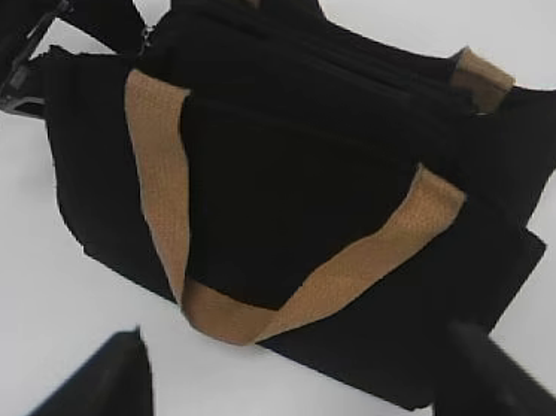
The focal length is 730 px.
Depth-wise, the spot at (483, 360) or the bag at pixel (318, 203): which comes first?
spot at (483, 360)

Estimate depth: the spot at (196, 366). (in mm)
443

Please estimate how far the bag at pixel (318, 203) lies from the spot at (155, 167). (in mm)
78

